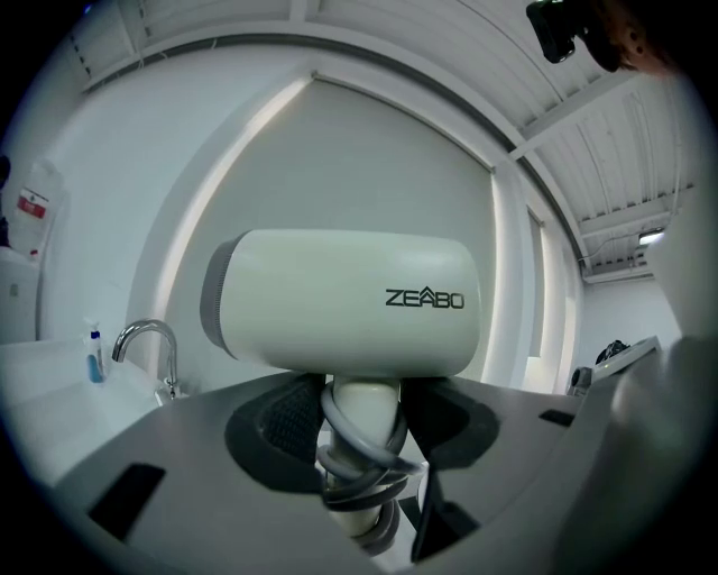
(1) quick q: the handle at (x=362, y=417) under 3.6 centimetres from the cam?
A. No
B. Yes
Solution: A. No
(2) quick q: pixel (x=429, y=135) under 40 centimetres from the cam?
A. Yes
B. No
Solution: B. No
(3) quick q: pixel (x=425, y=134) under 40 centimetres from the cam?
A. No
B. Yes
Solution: A. No
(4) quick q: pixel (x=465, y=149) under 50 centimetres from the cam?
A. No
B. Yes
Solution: A. No
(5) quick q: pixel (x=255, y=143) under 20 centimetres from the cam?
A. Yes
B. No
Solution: B. No
